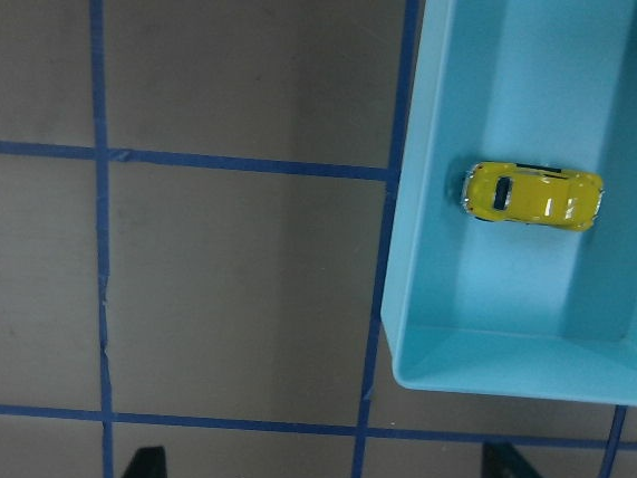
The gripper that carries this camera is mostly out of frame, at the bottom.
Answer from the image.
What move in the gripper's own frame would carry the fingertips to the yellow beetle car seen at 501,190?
154 millimetres to the right, 90 millimetres up, 246 millimetres forward
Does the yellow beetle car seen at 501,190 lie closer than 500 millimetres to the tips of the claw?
Yes
